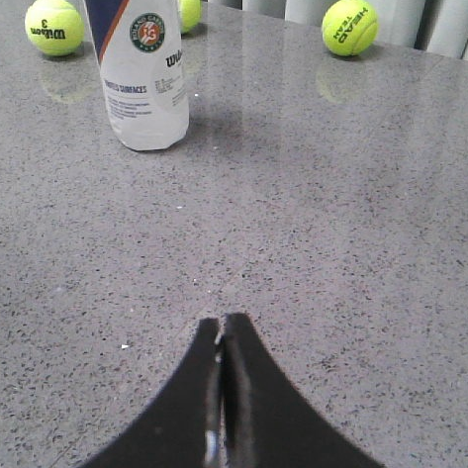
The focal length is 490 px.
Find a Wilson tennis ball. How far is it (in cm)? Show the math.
Location: (350, 23)
Endpoints: (322, 27), (377, 27)
Span in the image = 377 − 322 = 55 px
Real span ≈ 6.4 cm
Depth = focal length × real span / span in the image = 490 × 6.4 / 55 = 57.0 cm
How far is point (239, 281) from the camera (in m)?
0.33
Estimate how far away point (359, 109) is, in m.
0.51
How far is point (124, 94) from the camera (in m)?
0.41
